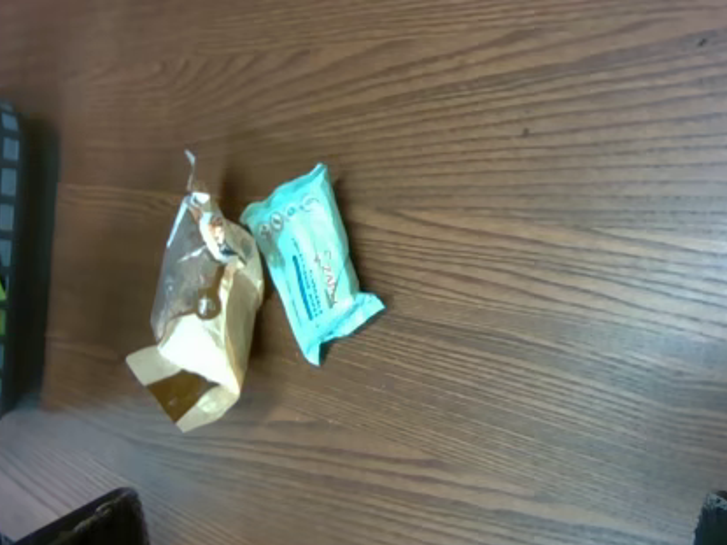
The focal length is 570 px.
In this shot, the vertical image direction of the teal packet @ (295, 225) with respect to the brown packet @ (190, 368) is up.
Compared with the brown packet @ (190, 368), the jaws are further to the right in the image.
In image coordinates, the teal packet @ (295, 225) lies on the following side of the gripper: left.
